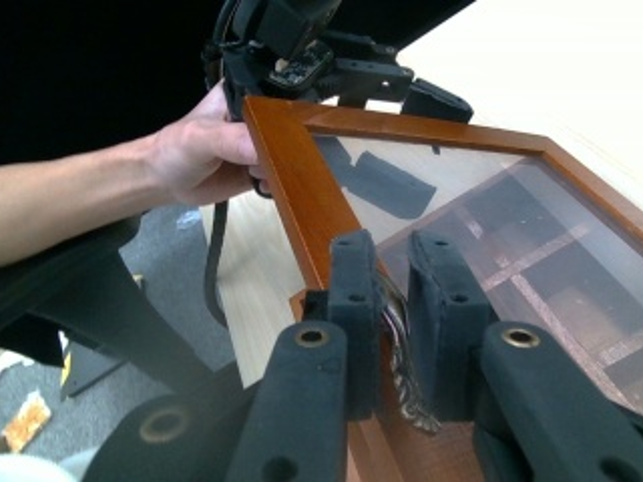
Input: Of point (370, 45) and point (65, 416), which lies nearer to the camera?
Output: Point (370, 45)
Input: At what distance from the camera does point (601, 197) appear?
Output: About 246 mm
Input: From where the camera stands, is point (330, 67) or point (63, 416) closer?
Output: Point (330, 67)
